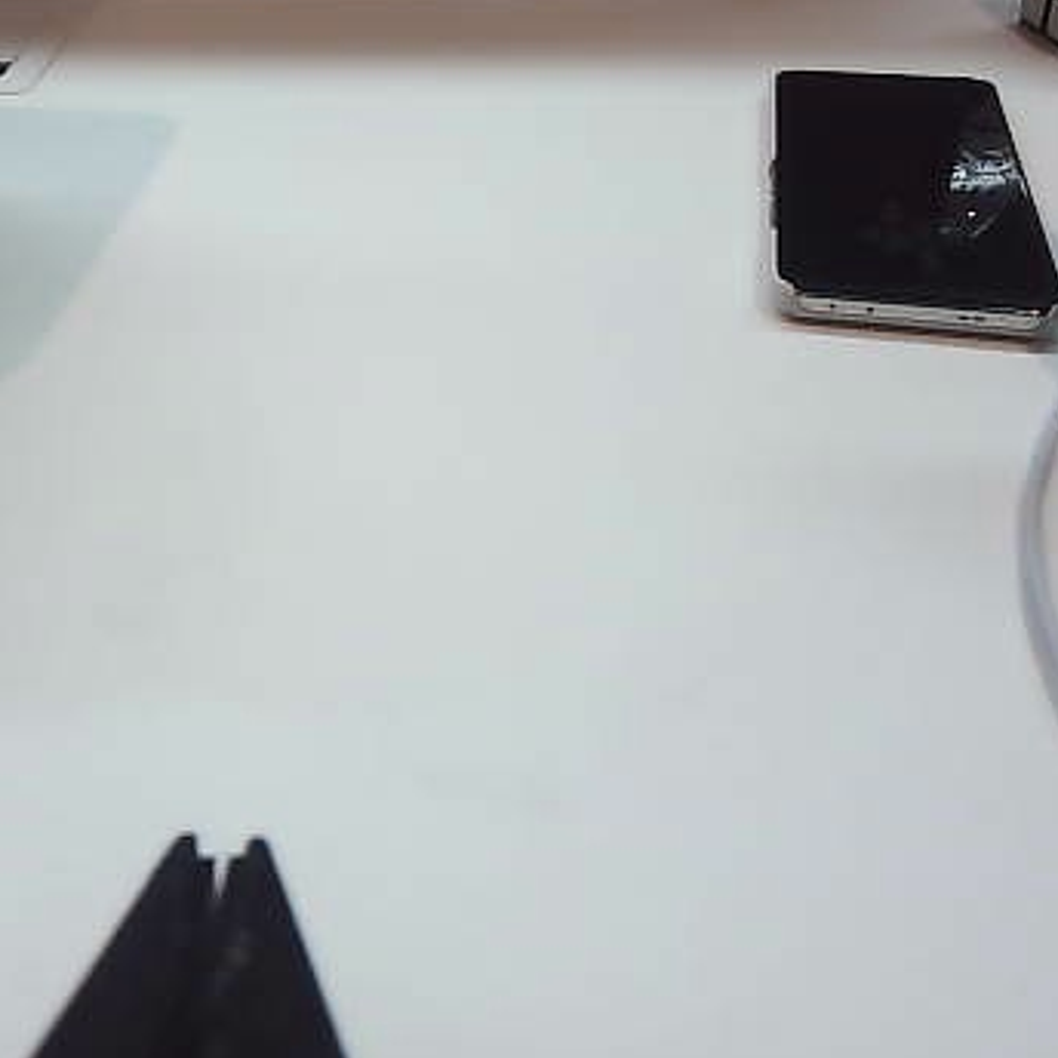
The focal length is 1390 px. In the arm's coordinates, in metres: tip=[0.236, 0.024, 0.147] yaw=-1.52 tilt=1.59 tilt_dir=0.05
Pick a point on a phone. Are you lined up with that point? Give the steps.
Phone: at (902, 210)
Going straight down, the gripper lands: below the picture
Error right in the picture: about 0.166 m
Error up in the picture: about 0.329 m
Picture right, in the arm's axes = (cos(yaw), sin(yaw)) = (cos(-1.52), sin(-1.52)) = (0.051, -0.999)
Picture up, in the arm's axes = (-sin(yaw), cos(yaw)) = (0.999, 0.051)
Move = error right * picture right + error up * picture up = 0.166 * (0.051, -0.999) + 0.329 * (0.999, 0.051) = (0.337, -0.149) m
New position = tip + move = (0.236, 0.024) + (0.337, -0.149) = (0.573, -0.125) m
Length of the move = sqrt(0.337^2 + (-0.149)^2) = 0.368 m
Lined up (within 0.02 m)? 0.368 >= 0.02, so no
